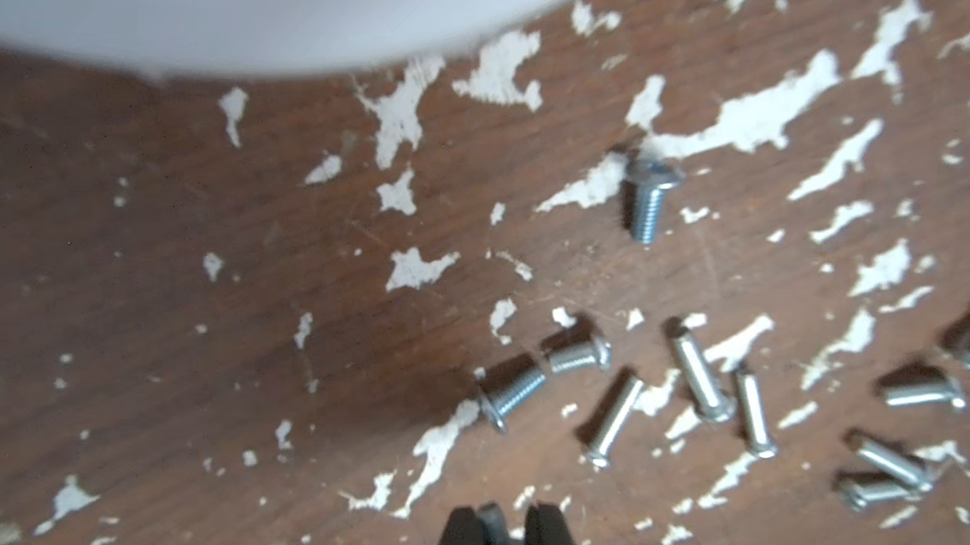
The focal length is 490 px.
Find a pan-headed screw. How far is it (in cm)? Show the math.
Pixel: (495, 403)
Edge pixels: (486, 417), (525, 366)
Size in pixels = √((525 − 486)² + (417 − 366)²) = 64 px
Actual size ≈ 1.4 cm
Distance = focal length × actual size ÷ size in pixels = 490 × 1.4 ÷ 64 = 10.7 cm
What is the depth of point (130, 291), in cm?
9.5
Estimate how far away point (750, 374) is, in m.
0.120
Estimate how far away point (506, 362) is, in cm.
11.2
